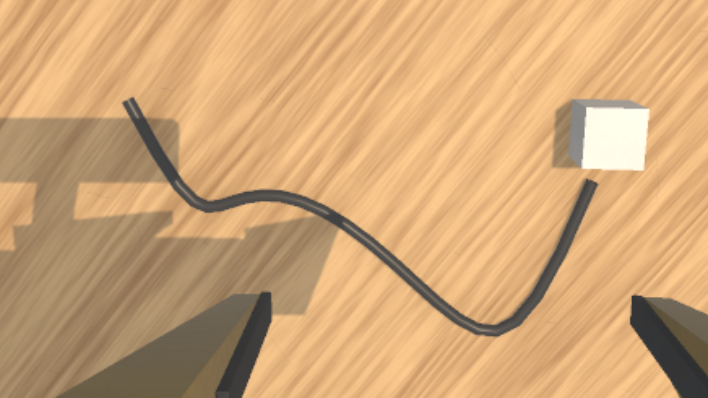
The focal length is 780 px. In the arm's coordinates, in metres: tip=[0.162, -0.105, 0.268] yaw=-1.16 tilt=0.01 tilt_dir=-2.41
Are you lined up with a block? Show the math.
Block: at (608, 134)
Spot straight below the gripper: (416, 112)
Offset right in the picture ≈ 0.078 m
Offset up in the picture ≈ -0.003 m
Picture right, in the arm's axes = (cos(yaw), sin(yaw)) = (cos(-1.16), sin(-1.16)) = (0.399, -0.917)
Picture up, in the arm's axes = (-sin(yaw), cos(yaw)) = (0.917, 0.399)
Move = offset right × picture right + offset up × picture up = 0.078 × (0.399, -0.917) + (-0.003) × (0.917, 0.399) = (0.028, -0.073) m
Target = tip + move = (0.162, -0.105) + (0.028, -0.073) = (0.190, -0.178) m
Distance to move = √(0.028² + (-0.073)²) = 0.078 m
Lined up (within 0.02 m)? 0.078 ≥ 0.02, so no
